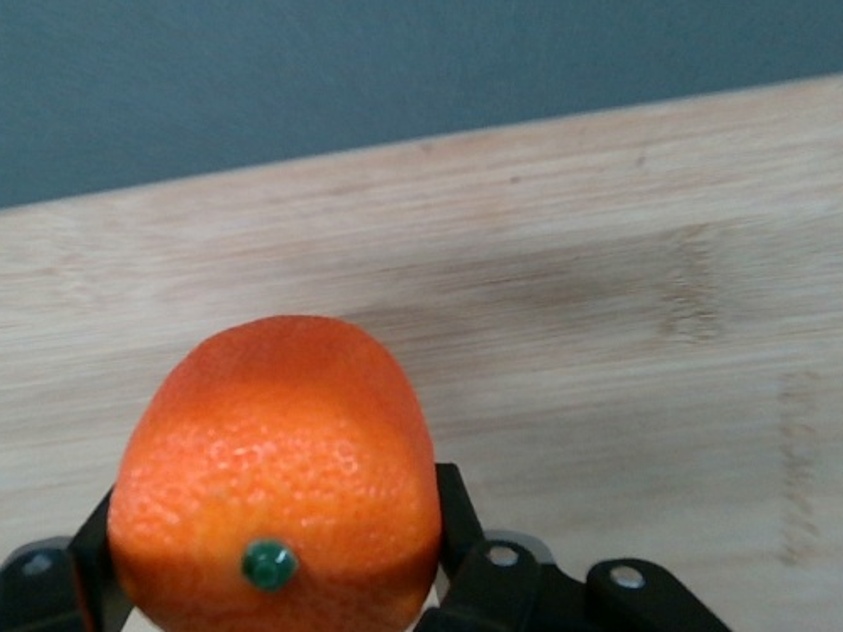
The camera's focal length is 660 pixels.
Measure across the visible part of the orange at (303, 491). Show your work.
Actual size ≈ 6.1 cm
Opposite edges: (109, 512), (434, 477)
Size in pixels = √((434 − 109)² + (512 − 477)²) = 327 px
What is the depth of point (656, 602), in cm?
9.8
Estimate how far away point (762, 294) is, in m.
0.191
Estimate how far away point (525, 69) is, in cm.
19.3
